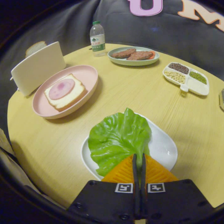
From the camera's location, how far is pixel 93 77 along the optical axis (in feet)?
0.927

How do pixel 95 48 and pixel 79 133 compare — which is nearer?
pixel 79 133

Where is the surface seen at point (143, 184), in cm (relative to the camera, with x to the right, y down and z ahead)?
(2.2, 7.4, 6.5)

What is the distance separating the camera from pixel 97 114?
23.2 centimetres

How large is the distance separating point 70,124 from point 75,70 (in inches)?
8.40

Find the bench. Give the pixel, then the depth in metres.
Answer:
(131, 93), 0.254 metres

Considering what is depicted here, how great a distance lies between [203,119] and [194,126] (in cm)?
4.0

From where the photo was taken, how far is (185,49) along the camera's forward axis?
35.0cm

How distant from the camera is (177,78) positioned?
241 millimetres

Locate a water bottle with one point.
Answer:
[97, 38]

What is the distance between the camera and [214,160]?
0.105 meters

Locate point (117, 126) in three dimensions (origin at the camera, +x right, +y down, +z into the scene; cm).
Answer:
(0.8, 2.8, 17.0)

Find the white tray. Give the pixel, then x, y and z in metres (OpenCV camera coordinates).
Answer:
(163, 146), at (0.085, 0.070, 0.150)

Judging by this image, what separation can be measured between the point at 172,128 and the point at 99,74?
29.0 cm

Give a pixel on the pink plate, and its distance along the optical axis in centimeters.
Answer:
(85,76), 30.2 centimeters

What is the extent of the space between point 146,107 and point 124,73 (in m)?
0.169

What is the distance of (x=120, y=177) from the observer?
83 millimetres

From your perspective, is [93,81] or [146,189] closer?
[146,189]

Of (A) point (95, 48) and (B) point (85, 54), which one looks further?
(B) point (85, 54)

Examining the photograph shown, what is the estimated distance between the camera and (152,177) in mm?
73

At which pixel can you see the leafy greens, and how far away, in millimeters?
[117, 141], 157 millimeters

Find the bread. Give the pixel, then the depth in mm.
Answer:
[66,92], 243 mm

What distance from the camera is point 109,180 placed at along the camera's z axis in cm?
7.9
